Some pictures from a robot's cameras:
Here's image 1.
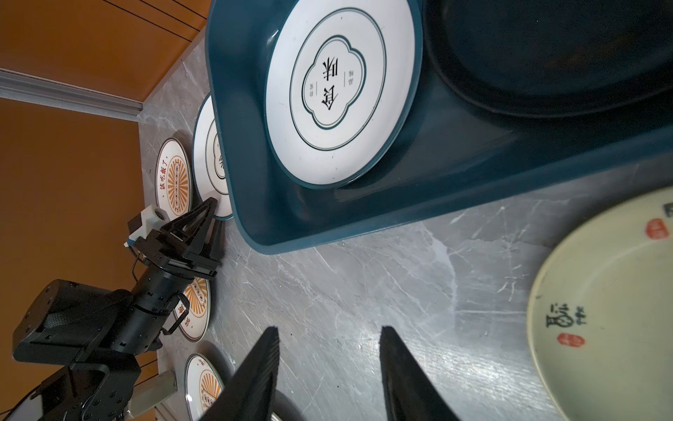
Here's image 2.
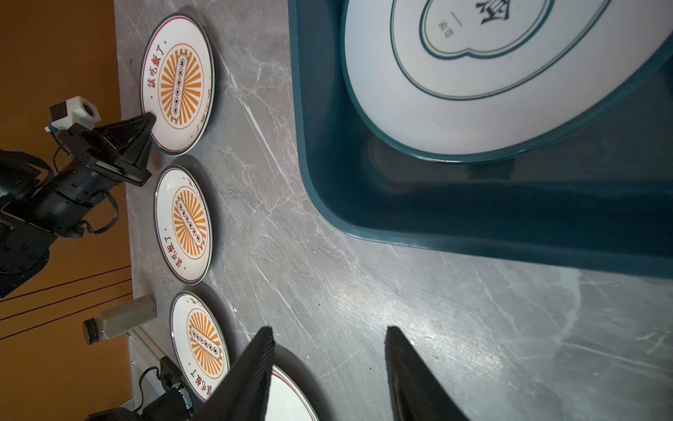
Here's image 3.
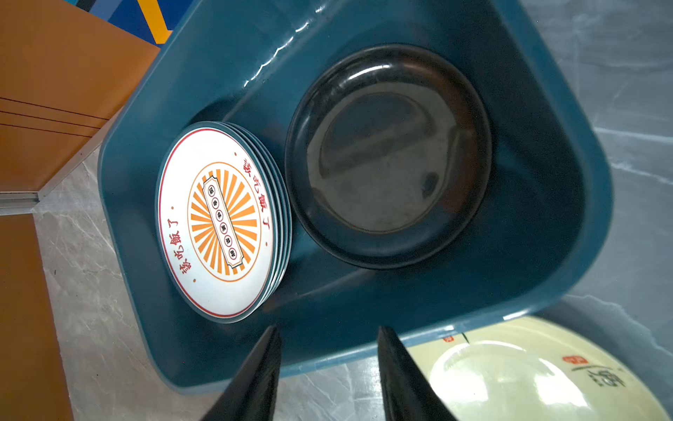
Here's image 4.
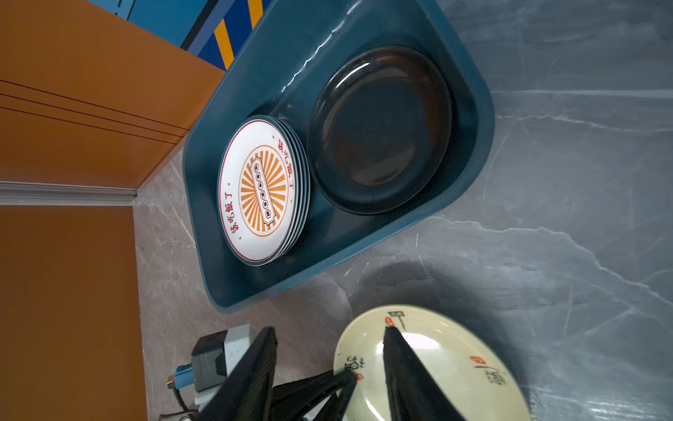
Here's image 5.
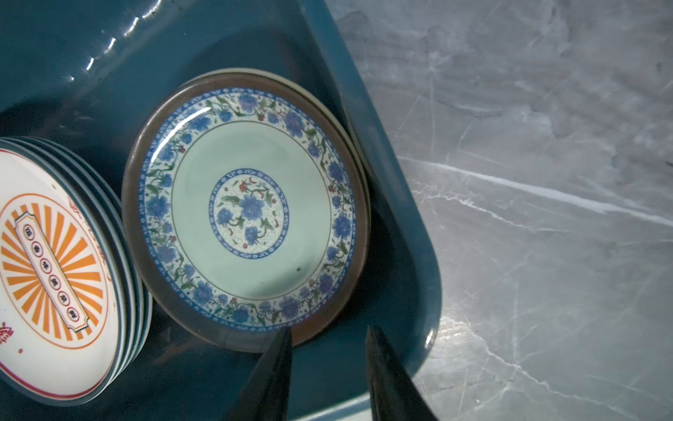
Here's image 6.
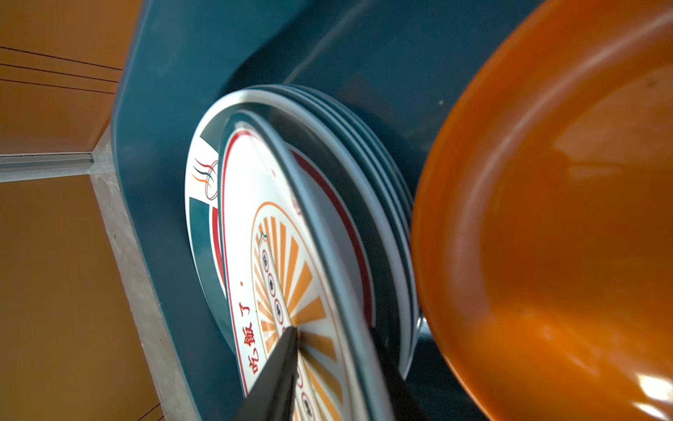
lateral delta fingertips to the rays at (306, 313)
left by 0.007 meters
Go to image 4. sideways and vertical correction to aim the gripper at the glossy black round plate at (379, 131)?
right by 0.051 meters, up by 0.044 meters
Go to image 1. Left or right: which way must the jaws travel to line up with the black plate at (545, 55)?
right
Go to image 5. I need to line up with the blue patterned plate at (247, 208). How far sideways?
left by 0.049 meters
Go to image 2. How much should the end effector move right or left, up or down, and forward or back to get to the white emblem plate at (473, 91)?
right by 0.096 meters, up by 0.079 meters, forward by 0.104 meters
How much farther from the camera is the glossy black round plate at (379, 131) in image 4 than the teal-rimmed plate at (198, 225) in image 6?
0.044 meters
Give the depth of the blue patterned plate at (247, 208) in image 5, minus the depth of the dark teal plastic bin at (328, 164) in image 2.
-0.025 meters
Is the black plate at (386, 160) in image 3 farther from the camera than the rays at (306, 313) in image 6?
yes
